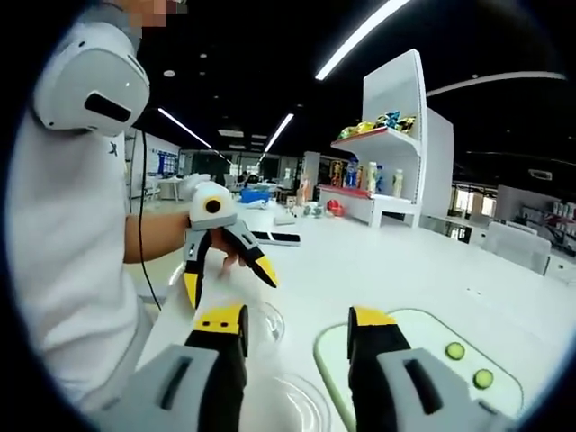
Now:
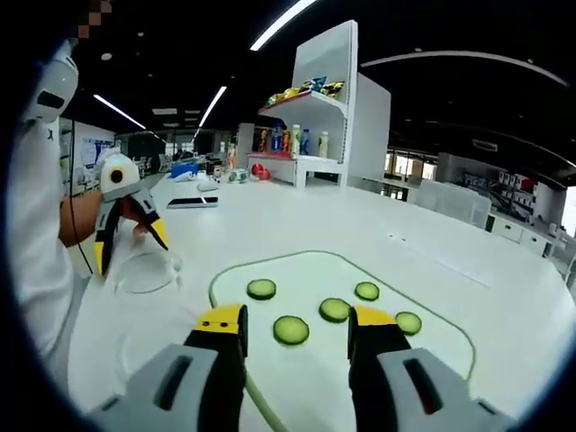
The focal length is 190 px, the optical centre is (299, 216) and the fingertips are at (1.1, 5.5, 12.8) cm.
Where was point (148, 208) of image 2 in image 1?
[248, 243]
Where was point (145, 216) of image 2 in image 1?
[245, 251]
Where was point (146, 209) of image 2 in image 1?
[246, 244]
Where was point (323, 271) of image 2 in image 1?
[418, 331]
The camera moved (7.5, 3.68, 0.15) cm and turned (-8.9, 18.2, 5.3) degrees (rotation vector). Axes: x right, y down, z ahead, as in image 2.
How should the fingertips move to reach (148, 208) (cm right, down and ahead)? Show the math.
Same point in image 1: (248, 243)
Lens distortion: too large to triangulate
Depth: about 21.7 cm
Right of the camera: about -22.5 cm
Down from the camera: about -1.2 cm
Offset = (right, down, depth) - fingertips = (-22.5, -1.2, 21.7) - (1.1, 5.5, 12.8) = (-23.6, -6.7, 8.9) cm
Between the fingers? no
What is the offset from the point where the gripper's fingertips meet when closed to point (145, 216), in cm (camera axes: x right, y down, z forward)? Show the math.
Same point in image 1: (245, 251)
Lens distortion: too large to triangulate
Depth: about 20.7 cm
Right of the camera: about -22.1 cm
Down from the camera: about 0.0 cm
Offset = (right, down, depth) - fingertips = (-22.1, 0.0, 20.7) - (1.1, 5.5, 12.8) = (-23.2, -5.5, 7.9) cm
Between the fingers? no
